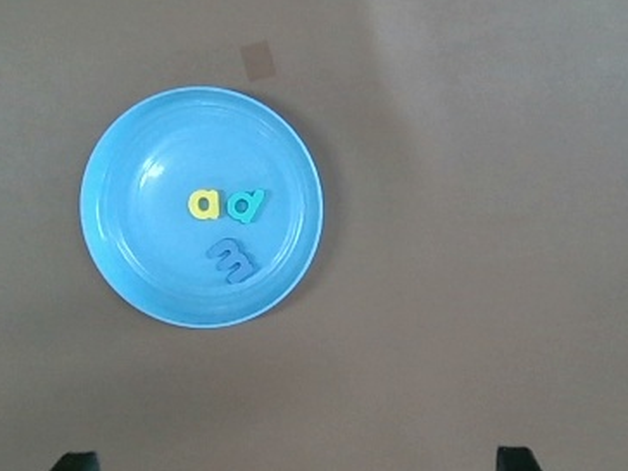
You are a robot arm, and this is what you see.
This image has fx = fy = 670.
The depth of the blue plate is 56.4 centimeters.
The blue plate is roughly 19.8 centimeters across.
